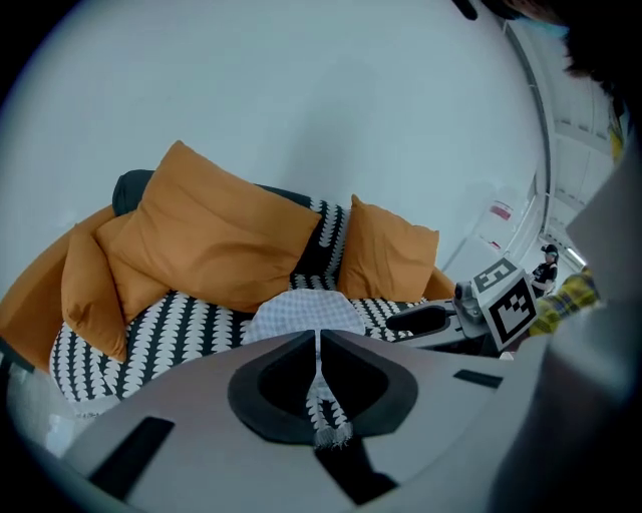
- What depth does the camera see point (337, 181) at? Use a full sentence.
- Point (337, 181) sits 0.546 m from the camera.
- How far does point (269, 240) lie from the point of view of this shot? Use a full sentence.
- In this image, the depth of point (269, 240) is roughly 0.381 m.
- Looking at this photo, what's the depth of the black-and-white throw at (190, 326)? Use a full sentence.
- The black-and-white throw at (190, 326) lies at roughly 0.276 m from the camera.
